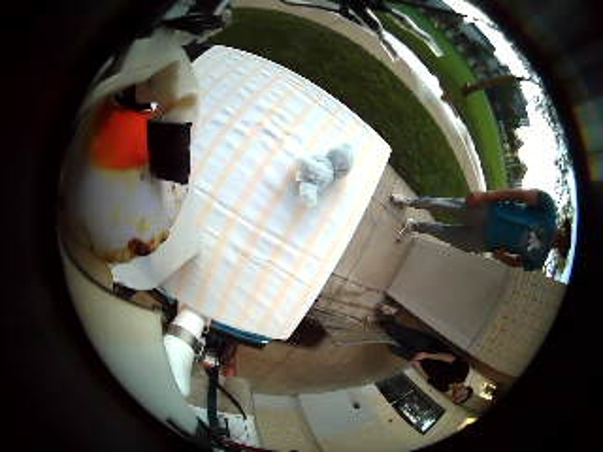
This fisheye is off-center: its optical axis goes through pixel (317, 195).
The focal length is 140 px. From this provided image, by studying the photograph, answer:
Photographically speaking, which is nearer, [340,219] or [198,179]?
[198,179]

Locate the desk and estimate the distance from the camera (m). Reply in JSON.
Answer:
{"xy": [253, 255], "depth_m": 0.309}

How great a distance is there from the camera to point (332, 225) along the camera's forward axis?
0.364m

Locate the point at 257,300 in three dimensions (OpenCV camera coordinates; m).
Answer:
(-0.150, 0.240, 0.317)

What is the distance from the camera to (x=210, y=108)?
0.248 metres

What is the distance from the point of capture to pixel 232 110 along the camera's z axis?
267 mm

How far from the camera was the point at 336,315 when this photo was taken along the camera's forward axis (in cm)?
84.2

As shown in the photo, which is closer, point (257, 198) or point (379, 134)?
point (257, 198)

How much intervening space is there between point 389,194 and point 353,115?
1176mm

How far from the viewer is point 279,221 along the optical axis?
1.060 feet

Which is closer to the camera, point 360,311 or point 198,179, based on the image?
point 198,179

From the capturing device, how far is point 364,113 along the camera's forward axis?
1.201m

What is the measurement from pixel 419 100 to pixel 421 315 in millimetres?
2773

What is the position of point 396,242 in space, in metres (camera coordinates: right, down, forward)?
(0.917, 0.365, 1.413)

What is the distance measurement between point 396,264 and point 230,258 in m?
1.726

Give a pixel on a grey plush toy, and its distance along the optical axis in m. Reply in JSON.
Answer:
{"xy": [319, 172], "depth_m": 0.263}

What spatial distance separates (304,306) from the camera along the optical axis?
0.358 meters

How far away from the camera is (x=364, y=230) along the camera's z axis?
1272 millimetres

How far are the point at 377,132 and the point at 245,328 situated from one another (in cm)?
170.4
